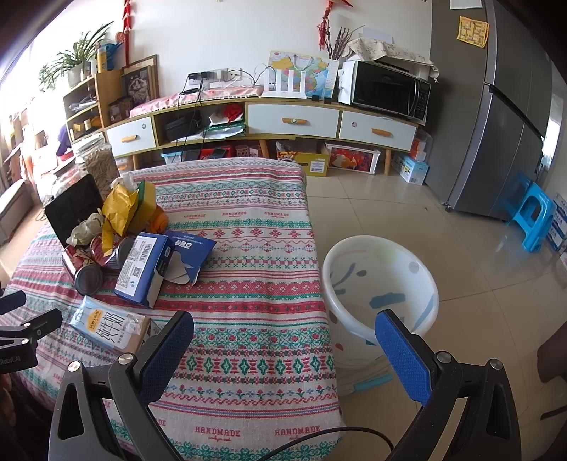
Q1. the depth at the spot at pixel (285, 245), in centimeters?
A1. 31.3 centimetres

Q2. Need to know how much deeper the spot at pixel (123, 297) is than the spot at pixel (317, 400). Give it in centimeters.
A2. 4.0 centimetres

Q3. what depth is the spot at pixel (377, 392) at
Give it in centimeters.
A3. 41.6 centimetres

